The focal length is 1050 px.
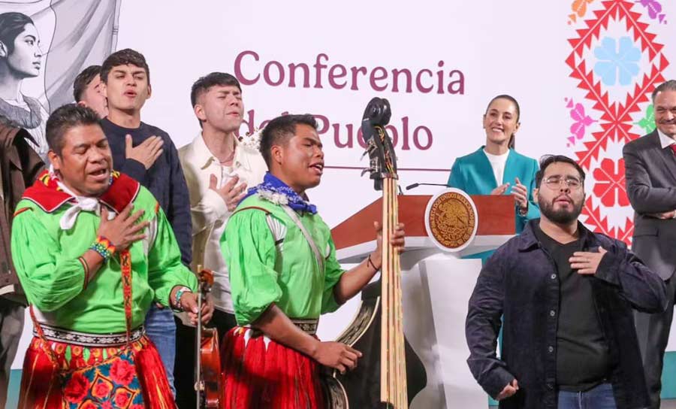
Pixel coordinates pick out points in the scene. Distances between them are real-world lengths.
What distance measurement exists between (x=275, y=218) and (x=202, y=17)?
6.19ft

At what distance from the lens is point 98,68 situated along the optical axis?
456 centimetres

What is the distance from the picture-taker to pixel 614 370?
3.54m

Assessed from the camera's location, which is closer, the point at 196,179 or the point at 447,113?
the point at 196,179

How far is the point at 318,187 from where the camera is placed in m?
5.16

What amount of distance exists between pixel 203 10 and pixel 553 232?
2142mm

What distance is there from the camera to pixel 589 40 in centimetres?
566

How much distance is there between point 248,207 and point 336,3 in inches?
83.0

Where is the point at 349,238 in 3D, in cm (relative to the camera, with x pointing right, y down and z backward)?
(5, 14, -438)

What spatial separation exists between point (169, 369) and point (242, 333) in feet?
1.54

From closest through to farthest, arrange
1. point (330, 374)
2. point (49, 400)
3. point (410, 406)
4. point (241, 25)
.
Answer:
1. point (49, 400)
2. point (330, 374)
3. point (410, 406)
4. point (241, 25)

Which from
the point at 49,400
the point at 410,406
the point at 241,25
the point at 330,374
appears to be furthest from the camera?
the point at 241,25

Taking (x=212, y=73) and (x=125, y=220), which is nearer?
(x=125, y=220)

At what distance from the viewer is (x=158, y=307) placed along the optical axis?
10.9ft

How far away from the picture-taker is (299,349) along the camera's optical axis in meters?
3.31

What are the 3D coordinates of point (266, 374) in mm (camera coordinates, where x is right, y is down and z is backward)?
(-228, 538, -3324)

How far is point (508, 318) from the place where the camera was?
3654 millimetres

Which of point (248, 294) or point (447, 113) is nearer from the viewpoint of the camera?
point (248, 294)

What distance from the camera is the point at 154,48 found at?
4.85 m

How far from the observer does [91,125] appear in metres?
3.00

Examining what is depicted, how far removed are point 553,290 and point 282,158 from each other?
1029 mm

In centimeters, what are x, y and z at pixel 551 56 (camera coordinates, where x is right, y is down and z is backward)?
(115, -80, -563)

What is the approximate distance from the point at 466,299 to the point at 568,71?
76.9 inches
